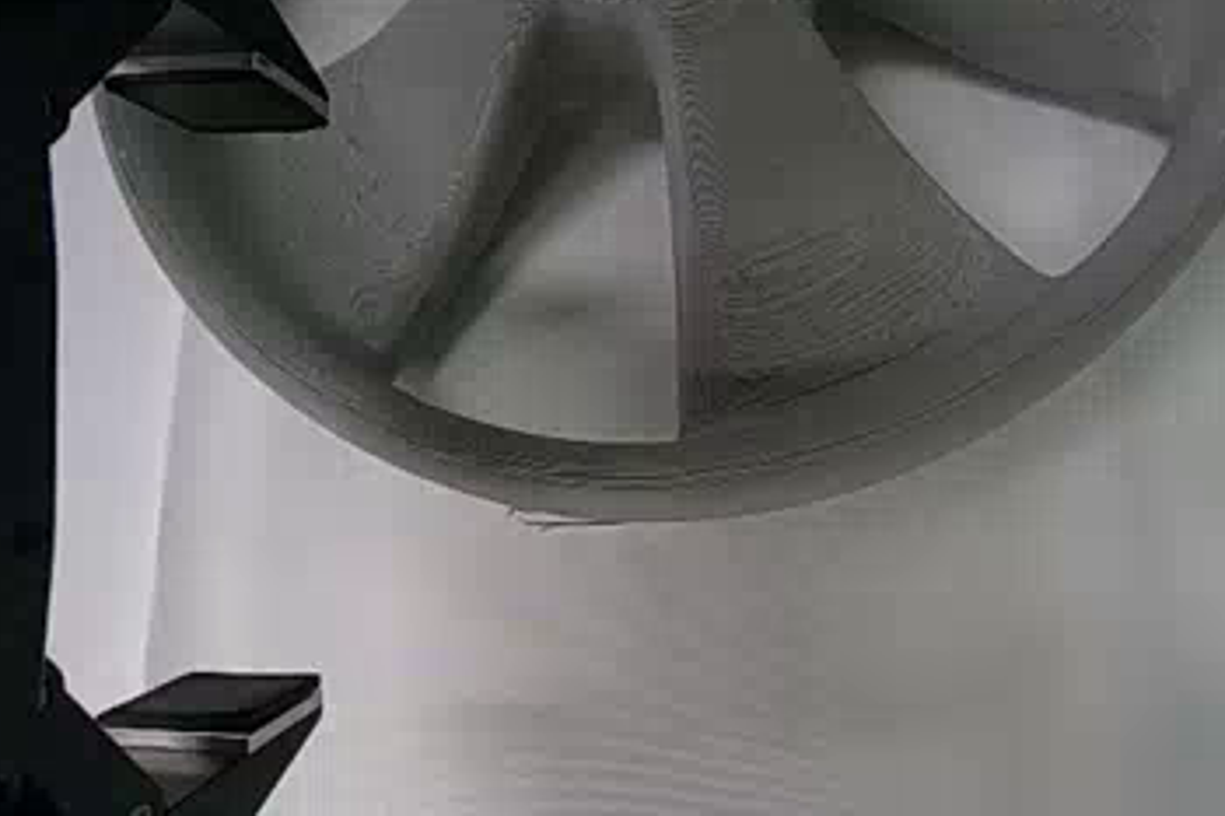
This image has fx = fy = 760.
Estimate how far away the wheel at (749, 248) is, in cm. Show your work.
Actual size ~ 22.5 cm
Endpoints: (155, 248), (1195, 248)
Apparent size = 1195 - 155 = 1040 px
Depth = focal length * actual size / apparent size = 760 * 22.5 / 1040 = 16.4 cm
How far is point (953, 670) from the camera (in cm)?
17.7
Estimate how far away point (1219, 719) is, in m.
0.168
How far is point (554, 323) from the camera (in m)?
0.205
